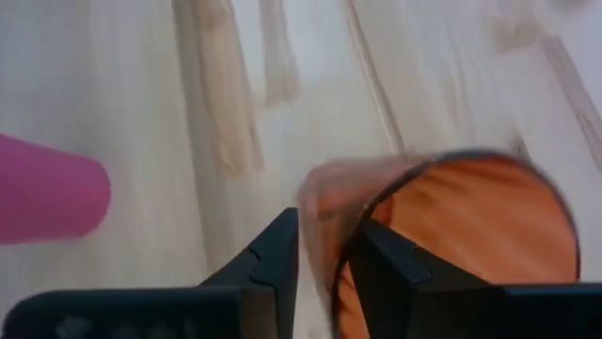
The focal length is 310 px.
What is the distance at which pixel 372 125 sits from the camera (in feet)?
0.75

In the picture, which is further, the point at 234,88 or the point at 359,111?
the point at 234,88

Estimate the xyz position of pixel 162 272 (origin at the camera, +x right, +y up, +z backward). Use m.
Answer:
(-0.091, -0.069, -0.202)

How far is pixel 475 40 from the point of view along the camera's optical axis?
0.22 m

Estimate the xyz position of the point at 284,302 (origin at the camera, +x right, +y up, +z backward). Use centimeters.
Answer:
(-0.3, -2.9, -6.7)

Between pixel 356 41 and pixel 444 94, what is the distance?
0.08 m

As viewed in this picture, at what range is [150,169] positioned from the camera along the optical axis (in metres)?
0.22

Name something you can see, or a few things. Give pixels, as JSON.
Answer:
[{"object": "orange tumbler", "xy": [451, 246]}]

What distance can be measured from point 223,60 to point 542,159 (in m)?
0.26

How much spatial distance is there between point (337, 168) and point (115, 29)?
0.22 m

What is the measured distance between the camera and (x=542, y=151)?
0.20m

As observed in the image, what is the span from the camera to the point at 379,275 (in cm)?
7.7

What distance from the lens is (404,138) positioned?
22.1 centimetres

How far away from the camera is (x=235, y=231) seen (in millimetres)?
244

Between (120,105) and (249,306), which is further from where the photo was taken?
(120,105)

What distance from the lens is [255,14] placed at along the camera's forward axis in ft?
0.91

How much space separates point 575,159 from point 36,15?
0.46m

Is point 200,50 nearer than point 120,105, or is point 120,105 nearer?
point 120,105
